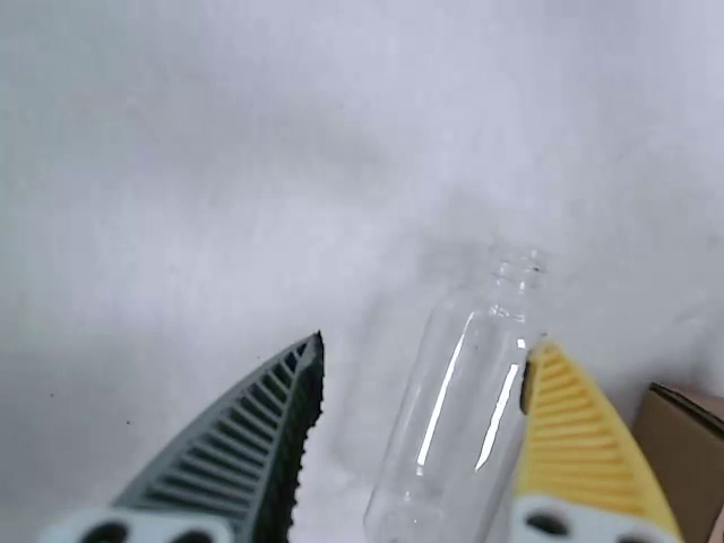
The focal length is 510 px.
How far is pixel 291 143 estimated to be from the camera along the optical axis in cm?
16.5

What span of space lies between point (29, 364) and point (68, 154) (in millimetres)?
71

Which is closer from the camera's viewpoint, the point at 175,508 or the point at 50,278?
the point at 175,508

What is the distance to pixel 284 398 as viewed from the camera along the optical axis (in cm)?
10.6

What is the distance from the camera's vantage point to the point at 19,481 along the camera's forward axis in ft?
0.583

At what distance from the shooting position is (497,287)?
177mm

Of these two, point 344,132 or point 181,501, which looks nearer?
point 181,501

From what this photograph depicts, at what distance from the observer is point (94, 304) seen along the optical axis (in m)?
0.169

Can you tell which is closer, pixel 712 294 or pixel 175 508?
pixel 175 508

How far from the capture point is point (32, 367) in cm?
17.1

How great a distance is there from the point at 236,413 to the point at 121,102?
11.3 cm

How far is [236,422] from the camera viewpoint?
0.321ft

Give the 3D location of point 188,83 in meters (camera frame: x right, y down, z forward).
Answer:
(-0.055, -0.059, 0.160)

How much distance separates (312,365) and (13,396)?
122mm

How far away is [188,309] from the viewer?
172 mm

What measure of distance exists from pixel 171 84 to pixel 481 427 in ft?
0.511

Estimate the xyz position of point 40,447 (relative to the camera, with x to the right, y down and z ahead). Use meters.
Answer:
(-0.111, 0.060, 0.176)

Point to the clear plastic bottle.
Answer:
[453, 420]
